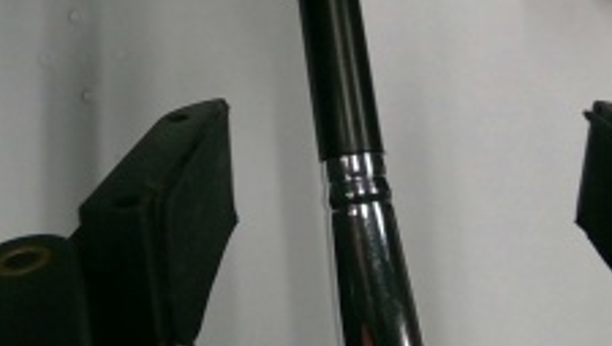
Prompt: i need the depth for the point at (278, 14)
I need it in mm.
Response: 192mm

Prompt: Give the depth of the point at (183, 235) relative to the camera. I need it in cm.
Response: 7.8cm

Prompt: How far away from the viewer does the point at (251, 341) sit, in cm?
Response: 18.2cm

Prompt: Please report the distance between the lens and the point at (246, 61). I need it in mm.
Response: 186mm

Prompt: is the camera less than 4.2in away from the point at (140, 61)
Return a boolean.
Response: False

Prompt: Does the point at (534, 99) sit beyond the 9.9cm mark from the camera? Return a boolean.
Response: True

